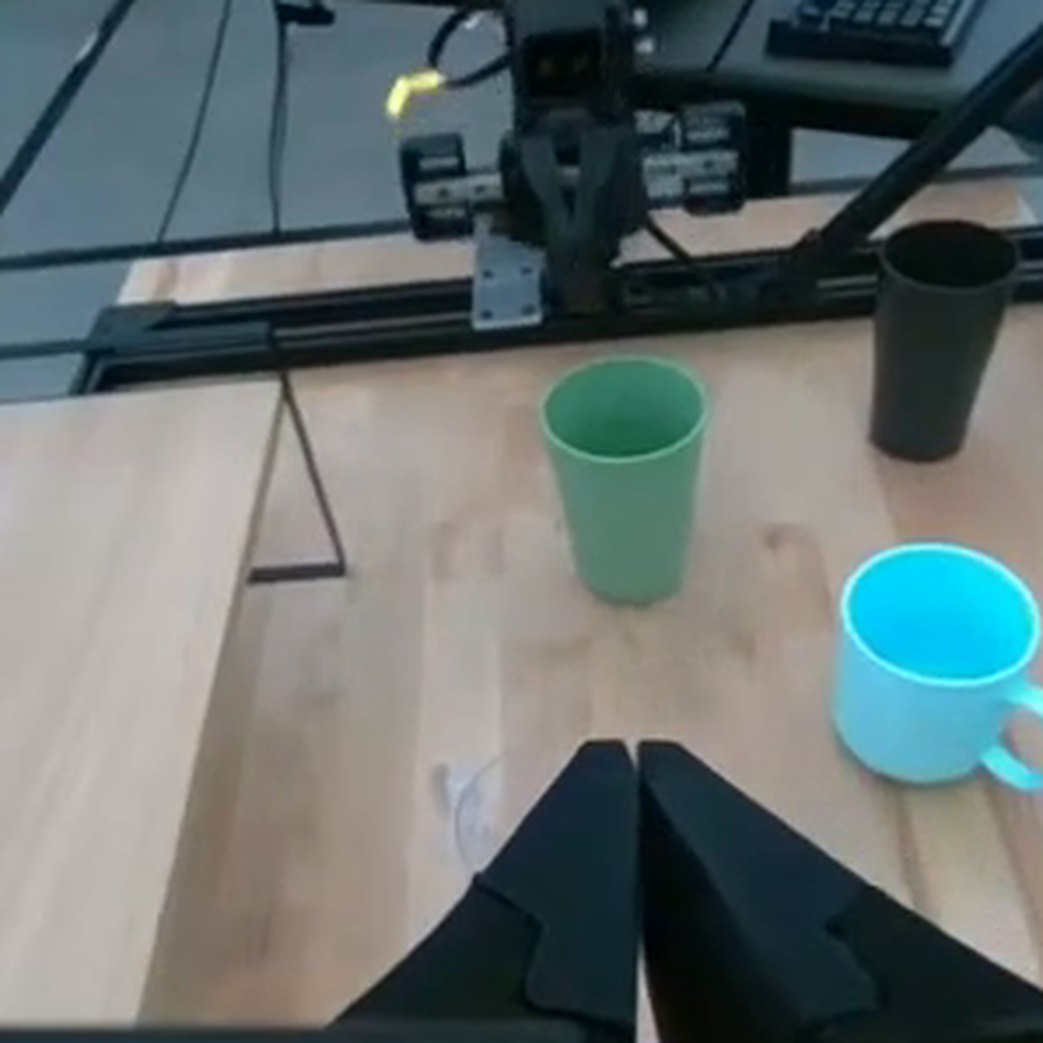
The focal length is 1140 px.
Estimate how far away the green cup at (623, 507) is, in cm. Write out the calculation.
Real span ~ 13.7 cm
Opposite edges: (623, 358), (623, 603)
Span in pixels = 603 - 358 = 245 px
Depth = focal length * real span / span in pixels = 1140 * 13.7 / 245 = 63.7 cm
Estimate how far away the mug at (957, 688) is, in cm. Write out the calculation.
Real span ~ 10.8 cm
Opposite edges: (952, 778), (967, 550)
Span in pixels = sqrt((967 - 952)**2 + (778 - 550)**2) = 228 px
Depth = focal length * real span / span in pixels = 1140 * 10.8 / 228 = 54.0 cm
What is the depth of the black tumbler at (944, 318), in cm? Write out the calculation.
Real span ~ 14.0 cm
Opposite edges: (935, 458), (951, 221)
Span in pixels = sqrt((951 - 935)**2 + (458 - 221)**2) = 238 px
Depth = focal length * real span / span in pixels = 1140 * 14.0 / 238 = 67.1 cm
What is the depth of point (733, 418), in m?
0.763
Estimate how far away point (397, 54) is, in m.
3.276
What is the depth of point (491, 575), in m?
0.684
